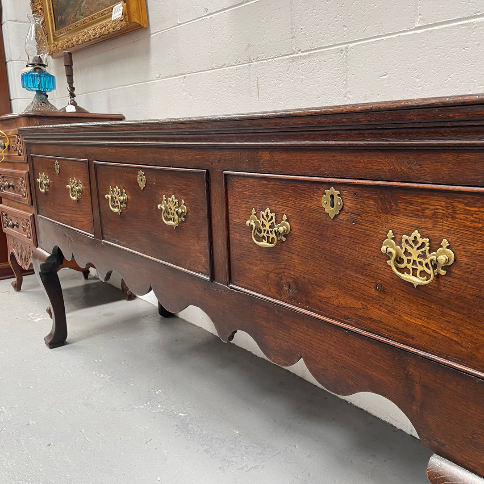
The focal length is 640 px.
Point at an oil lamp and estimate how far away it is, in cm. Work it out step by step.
Location: (37, 66)
Edges: (34, 14), (39, 110)
Apparent size = sqrt((39 - 34)**2 + (110 - 14)**2) = 96 px
Physical size ~ 43.8 cm
Depth = focal length * physical size / apparent size = 640 * 43.8 / 96 = 292.0 cm
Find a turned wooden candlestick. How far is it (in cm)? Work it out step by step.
Location: (70, 84)
Edges: (66, 50), (74, 110)
Apparent size = sqrt((74 - 66)**2 + (110 - 50)**2) = 61 px
Physical size ~ 27.6 cm
Depth = focal length * physical size / apparent size = 640 * 27.6 / 61 = 289.6 cm
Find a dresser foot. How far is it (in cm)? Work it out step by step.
Location: (52, 294)
Edges: (41, 248), (60, 345)
Apparent size = sqrt((60 - 41)**2 + (345 - 248)**2) = 99 px
Physical size ~ 37.7 cm
Depth = focal length * physical size / apparent size = 640 * 37.7 / 99 = 243.7 cm
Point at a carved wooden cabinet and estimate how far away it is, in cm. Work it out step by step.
Location: (21, 183)
Edges: (14, 289), (36, 112)
Apparent size = sqrt((36 - 14)**2 + (289 - 112)**2) = 178 px
Physical size ~ 72.4 cm
Depth = focal length * physical size / apparent size = 640 * 72.4 / 178 = 260.3 cm
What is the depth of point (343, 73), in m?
1.981
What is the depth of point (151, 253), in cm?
177.8
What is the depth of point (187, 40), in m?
2.434
